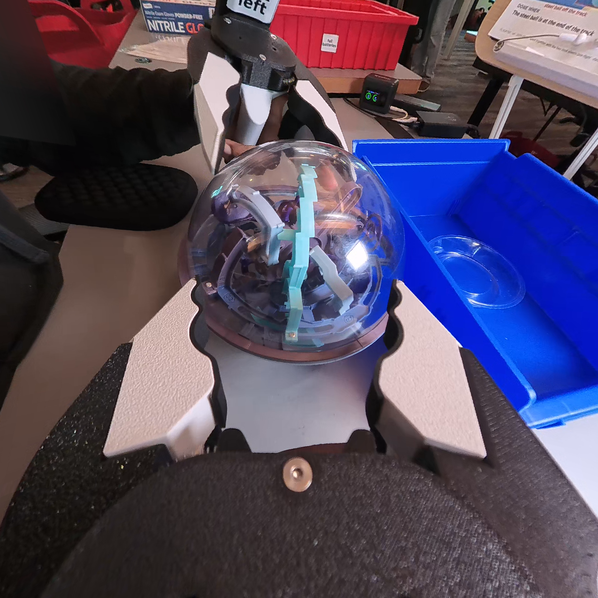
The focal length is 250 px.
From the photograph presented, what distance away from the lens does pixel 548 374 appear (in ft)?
0.79

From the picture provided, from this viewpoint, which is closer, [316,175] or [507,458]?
[507,458]

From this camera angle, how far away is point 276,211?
127 millimetres

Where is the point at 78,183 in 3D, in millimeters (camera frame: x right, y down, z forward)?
(-287, -150, 326)

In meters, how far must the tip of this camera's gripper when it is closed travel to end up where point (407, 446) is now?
0.11

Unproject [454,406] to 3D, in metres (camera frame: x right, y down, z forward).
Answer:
(0.041, 0.028, 0.067)

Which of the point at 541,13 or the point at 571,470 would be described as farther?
the point at 541,13

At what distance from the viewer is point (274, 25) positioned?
0.57 metres

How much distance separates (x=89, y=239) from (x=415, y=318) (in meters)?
0.36

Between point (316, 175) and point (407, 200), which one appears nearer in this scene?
point (316, 175)

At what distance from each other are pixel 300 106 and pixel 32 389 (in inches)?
12.59

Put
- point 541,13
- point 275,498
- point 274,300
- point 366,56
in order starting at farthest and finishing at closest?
point 366,56 > point 541,13 > point 274,300 > point 275,498

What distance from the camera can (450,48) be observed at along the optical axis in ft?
14.26

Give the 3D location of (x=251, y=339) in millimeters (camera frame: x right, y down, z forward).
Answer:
(-25, 22, 135)

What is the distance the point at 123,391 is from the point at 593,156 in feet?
11.15

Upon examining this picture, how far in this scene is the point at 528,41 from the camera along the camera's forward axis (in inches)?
13.22

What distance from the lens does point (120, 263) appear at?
28.0 centimetres

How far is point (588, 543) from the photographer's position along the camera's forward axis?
0.533 ft

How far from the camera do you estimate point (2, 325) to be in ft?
0.69

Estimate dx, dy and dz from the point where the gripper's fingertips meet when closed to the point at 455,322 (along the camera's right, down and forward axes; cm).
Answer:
(10.6, 3.0, 1.6)

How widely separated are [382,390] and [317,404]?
154 millimetres

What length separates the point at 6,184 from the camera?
1.47 m

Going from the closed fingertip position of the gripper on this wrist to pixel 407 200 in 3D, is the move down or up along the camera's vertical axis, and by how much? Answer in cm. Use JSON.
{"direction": "up", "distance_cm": 12.2}

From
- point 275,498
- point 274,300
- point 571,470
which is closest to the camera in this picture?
point 275,498

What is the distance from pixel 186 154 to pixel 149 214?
0.19m

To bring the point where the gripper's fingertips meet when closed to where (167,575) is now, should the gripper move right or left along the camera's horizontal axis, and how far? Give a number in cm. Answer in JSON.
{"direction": "left", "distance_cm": 2.0}
